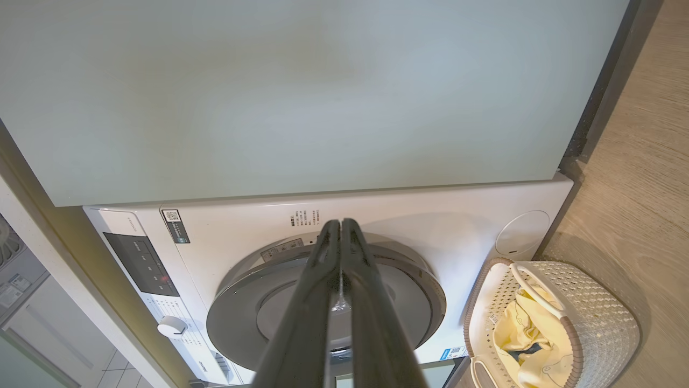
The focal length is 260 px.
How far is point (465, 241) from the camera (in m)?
0.485
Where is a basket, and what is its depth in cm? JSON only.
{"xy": [599, 322], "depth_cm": 35.2}
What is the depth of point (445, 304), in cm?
51.8
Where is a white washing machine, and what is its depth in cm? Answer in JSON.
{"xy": [211, 255], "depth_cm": 42.6}
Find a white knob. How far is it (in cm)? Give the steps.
Location: (170, 325)
Edge pixels: (160, 321), (183, 332)
Size in pixels = √((183 - 160)² + (332 - 321)²) = 25 px
Actual size ≈ 5.0 cm
Distance = focal length · actual size / size in pixels = 260 · 5.0 / 25 = 52.0 cm
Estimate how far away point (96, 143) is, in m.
0.316
